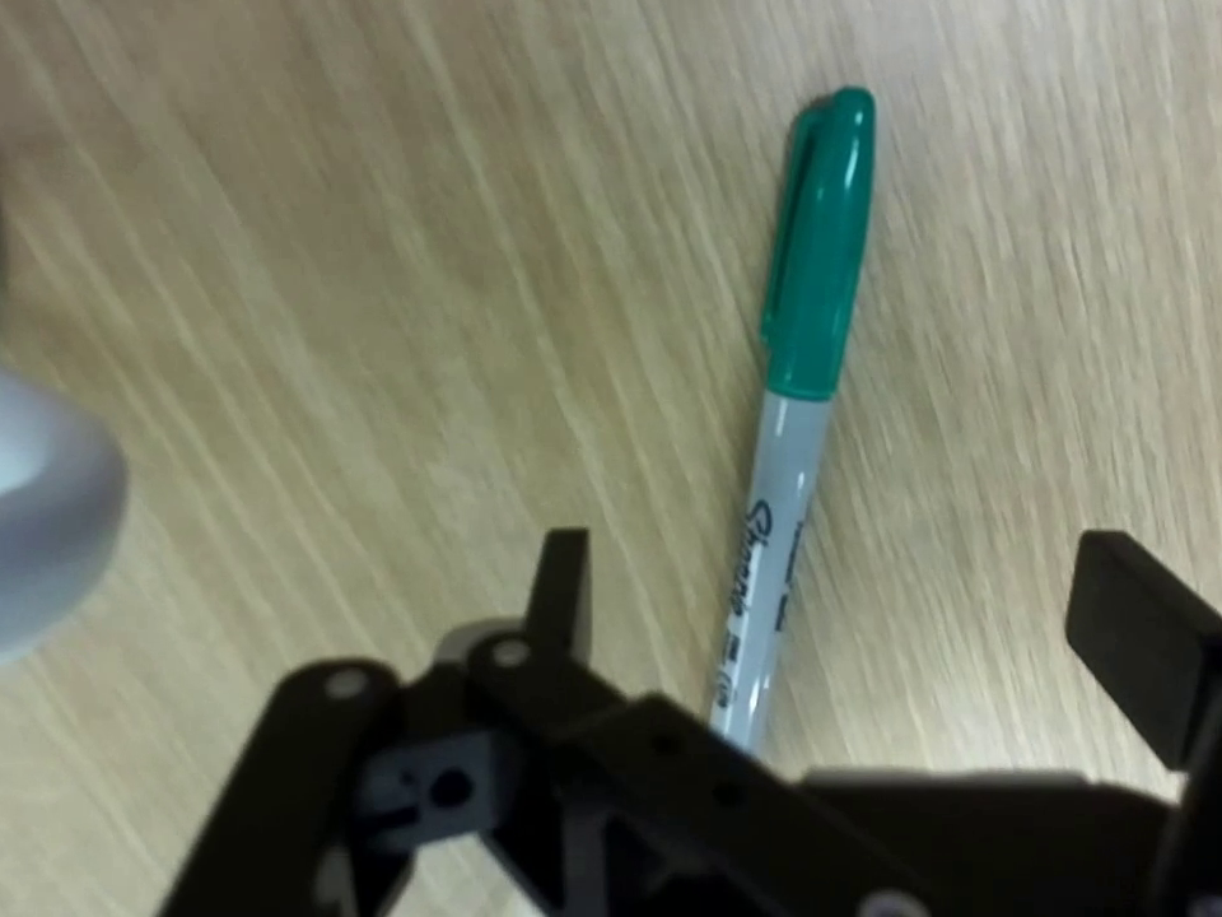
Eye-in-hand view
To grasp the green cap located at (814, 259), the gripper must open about 1.5 centimetres.
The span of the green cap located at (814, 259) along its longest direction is 5.2 centimetres.
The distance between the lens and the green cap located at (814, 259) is 15.9 centimetres.
